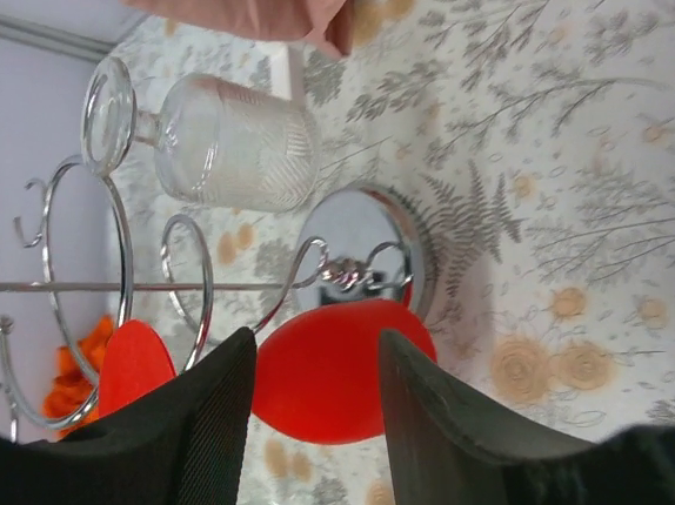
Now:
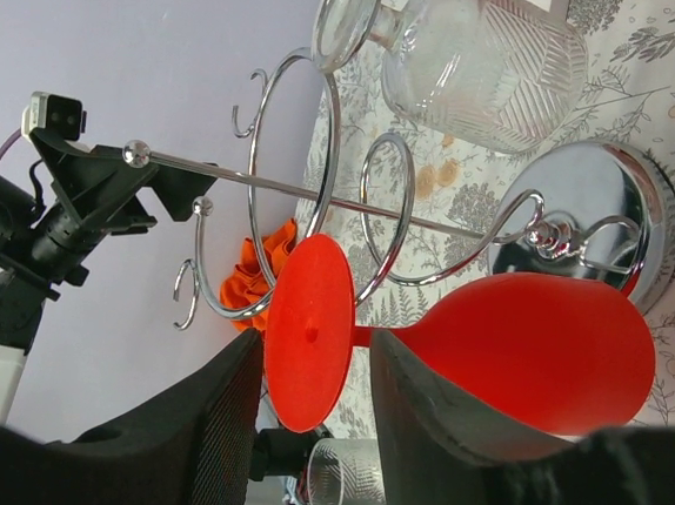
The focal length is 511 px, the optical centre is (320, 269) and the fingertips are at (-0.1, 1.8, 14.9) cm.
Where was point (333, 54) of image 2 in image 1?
[104, 159]
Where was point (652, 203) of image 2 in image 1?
[404, 227]
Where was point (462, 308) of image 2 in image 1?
[280, 350]
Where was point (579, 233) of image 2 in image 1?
[361, 263]
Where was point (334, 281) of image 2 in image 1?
[151, 361]
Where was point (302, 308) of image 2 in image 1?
[127, 393]
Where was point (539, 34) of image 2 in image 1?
[275, 115]
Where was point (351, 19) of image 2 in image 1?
[113, 127]
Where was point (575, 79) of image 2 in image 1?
[313, 145]
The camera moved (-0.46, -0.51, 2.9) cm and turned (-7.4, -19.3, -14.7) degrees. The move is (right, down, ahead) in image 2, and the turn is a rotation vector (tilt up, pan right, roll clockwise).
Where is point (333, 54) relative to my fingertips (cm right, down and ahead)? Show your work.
Match in image 1: (104, 159)
Lens distortion: small
With the camera's turn undone = (104, 159) rotated by (7.4, 19.3, 14.7) degrees = (323, 69)
Shift in y = 69 − 54 = 15 px
Pixels from centre = 69 − 269 = -200 px
Depth = (focal length × move down − pixels from centre × move ahead) / shift = (511 × (-0.51) − (-200) × 2.9) / 15 = (-260.61 − (-580)) / 15 = 319.39 / 15 = 21.3 cm
Right of the camera = (x − centre x) × depth / focal length = (333 − 320) × 21.3 / 511 = 0.5 cm
Down from the camera = (y − centre y) × depth / focal length = (54 − 269) × 21.3 / 511 = -9.0 cm
From the fingertips = (right, down, depth) − fingertips = (0.5, -9.0, 21.3) − (-0.1, 1.8, 14.9) = (0.6, -10.8, 6.4) cm
If I closed now, would that point be between the fingertips? no
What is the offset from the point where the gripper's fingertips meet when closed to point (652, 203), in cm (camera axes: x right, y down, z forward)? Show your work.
Match in image 1: (404, 227)
Lens distortion: small, but the point shifts too little to triangulate reliably
Depth ≈ 30.6 cm
Right of the camera ≈ 20.2 cm
Down from the camera ≈ -4.0 cm
From the fingertips = (right, down, depth) − fingertips = (20.2, -4.0, 30.6) − (-0.1, 1.8, 14.9) = (20.3, -5.8, 15.7) cm
If I closed now, would that point be between the fingertips? no
